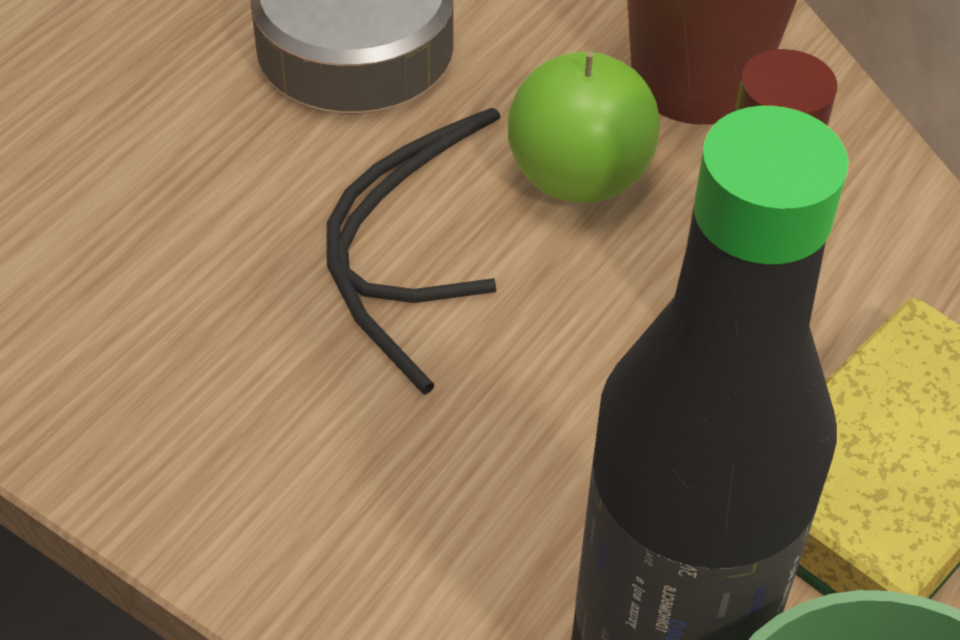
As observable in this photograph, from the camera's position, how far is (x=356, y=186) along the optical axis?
638 millimetres

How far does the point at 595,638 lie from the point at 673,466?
9.8 cm

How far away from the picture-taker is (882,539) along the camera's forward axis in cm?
51.0

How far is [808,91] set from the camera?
501mm

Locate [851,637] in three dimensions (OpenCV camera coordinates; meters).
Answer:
(0.099, 0.084, 0.426)

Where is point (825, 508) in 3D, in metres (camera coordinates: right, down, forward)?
(0.111, 0.061, 0.517)

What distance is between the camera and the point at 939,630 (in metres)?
0.417

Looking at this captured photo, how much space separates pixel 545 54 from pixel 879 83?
5.65 inches

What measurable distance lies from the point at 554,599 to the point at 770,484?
0.528 feet

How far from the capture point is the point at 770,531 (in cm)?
39.5

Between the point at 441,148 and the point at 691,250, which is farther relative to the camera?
the point at 441,148

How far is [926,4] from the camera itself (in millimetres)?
636

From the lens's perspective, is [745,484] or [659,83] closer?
[745,484]

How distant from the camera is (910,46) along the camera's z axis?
2.151ft

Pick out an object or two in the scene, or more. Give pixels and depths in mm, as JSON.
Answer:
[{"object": "bottle", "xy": [720, 403], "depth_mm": 370}]

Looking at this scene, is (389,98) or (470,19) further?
(470,19)

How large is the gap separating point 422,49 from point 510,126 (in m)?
0.061

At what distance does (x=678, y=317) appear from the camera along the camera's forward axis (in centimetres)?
36.8
